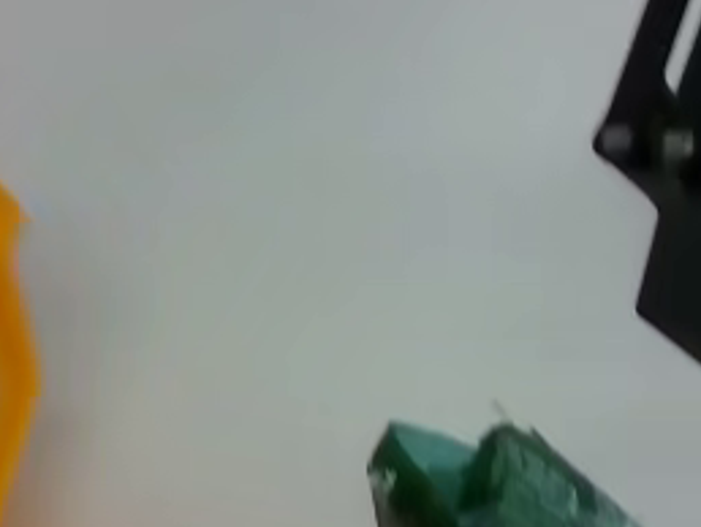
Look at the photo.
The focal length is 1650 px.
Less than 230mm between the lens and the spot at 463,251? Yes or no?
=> no
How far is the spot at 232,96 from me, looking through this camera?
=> Maybe 18.4in.
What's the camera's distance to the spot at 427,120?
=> 17.5in.
